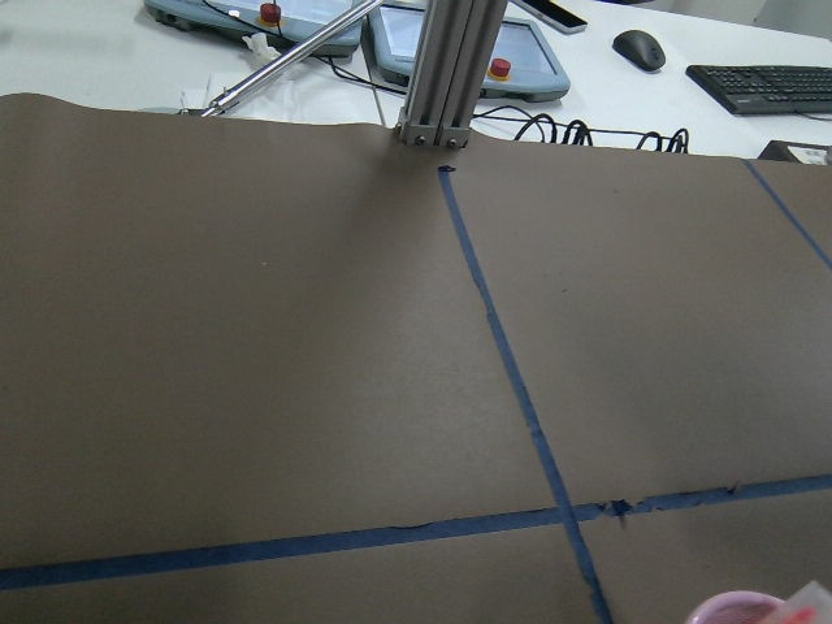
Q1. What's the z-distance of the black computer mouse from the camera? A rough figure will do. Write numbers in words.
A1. one hundred seven centimetres

